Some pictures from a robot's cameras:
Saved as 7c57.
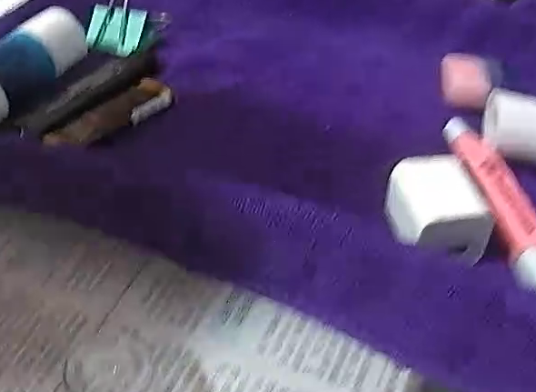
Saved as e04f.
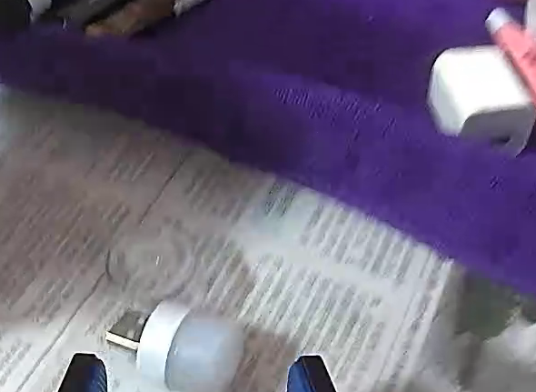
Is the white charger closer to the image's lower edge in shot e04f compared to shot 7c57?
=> No.
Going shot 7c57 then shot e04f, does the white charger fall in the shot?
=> No.
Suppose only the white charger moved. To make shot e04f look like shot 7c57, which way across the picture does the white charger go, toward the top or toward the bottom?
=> Toward the bottom.
